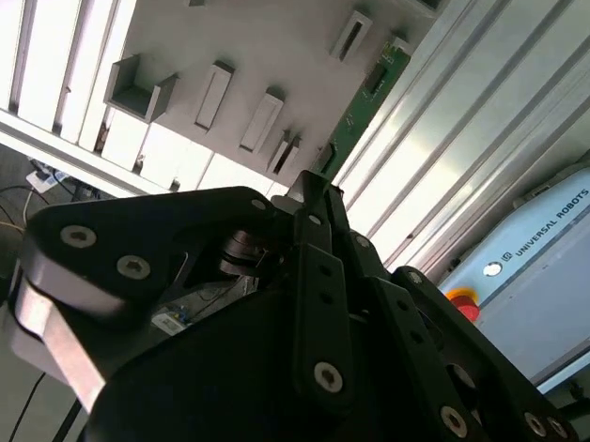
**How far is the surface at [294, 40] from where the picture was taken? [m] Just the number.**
0.292

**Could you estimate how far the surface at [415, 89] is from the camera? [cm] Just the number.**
31.5

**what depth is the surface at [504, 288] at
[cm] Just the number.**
38.1

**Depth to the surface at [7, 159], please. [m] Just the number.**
1.249

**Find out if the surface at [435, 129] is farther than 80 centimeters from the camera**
no

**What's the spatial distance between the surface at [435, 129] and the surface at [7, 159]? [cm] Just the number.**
144.7

